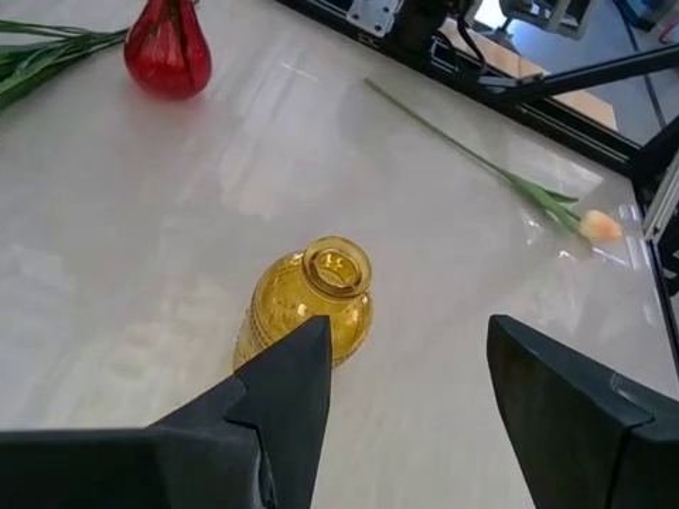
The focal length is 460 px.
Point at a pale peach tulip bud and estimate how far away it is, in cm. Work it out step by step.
Pixel: (600, 228)
Endpoints: (581, 219), (619, 238)
Apparent size = sqrt((619 - 581)^2 + (238 - 219)^2) = 42 px
Real size ≈ 4.9 cm
Distance = focal length * real size / apparent size = 460 * 4.9 / 42 = 53.7 cm
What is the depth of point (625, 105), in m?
3.17
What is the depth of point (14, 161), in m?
0.32
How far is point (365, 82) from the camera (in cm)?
53.1
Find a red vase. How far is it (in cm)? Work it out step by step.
Pixel: (167, 50)
Endpoints: (125, 49), (208, 49)
Apparent size = 208 - 125 = 83 px
Real size ≈ 6.5 cm
Distance = focal length * real size / apparent size = 460 * 6.5 / 83 = 36.0 cm
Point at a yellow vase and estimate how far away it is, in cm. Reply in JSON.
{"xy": [314, 283], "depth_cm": 21.5}
